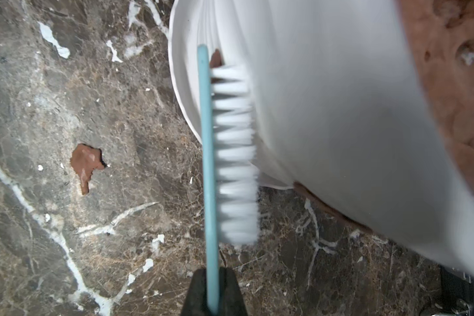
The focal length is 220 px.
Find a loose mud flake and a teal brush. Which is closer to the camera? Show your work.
Loose mud flake: at (86, 163), depth ≈ 18.7 cm
Teal brush: at (207, 154), depth ≈ 7.5 cm
Comparison: 7.5 < 18.7
Answer: teal brush
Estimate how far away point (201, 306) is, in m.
0.07
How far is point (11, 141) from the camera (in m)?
0.18
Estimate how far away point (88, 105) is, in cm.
18.6
